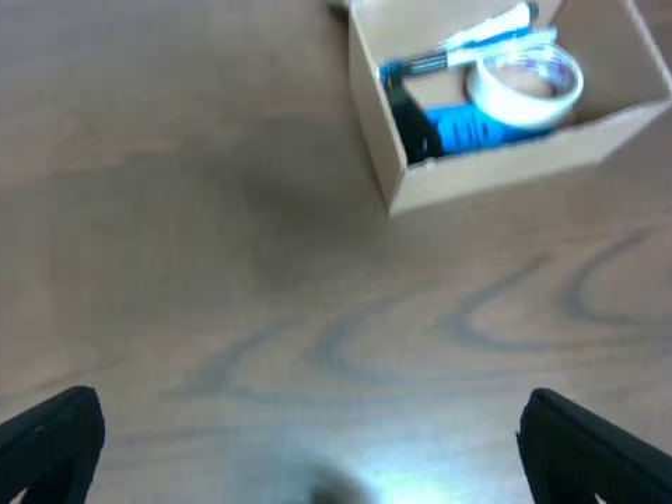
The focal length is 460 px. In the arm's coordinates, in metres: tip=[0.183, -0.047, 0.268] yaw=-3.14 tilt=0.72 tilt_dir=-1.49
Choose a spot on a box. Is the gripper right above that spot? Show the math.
Box: pixel (398, 27)
Where the gripper would land: (329, 386)
Error right in the picture ≈ 0.059 m
Error up in the picture ≈ 0.287 m
Picture right, in the arm's axes = (cos(yaw), sin(yaw)) = (cos(-3.14), sin(-3.14)) = (-1.000, -0.002)
Picture up, in the arm's axes = (-sin(yaw), cos(yaw)) = (0.002, -1.000)
Move = error right × picture right + error up × picture up = 0.059 × (-1.000, -0.002) + 0.287 × (0.002, -1.000) = (-0.058, -0.287) m
New position = tip + move = (0.183, -0.047) + (-0.058, -0.287) = (0.125, -0.334) m
Distance to move = √((-0.058)² + (-0.287)²) = 0.293 m
Lined up (within 0.02 m)? 0.293 ≥ 0.02, so no
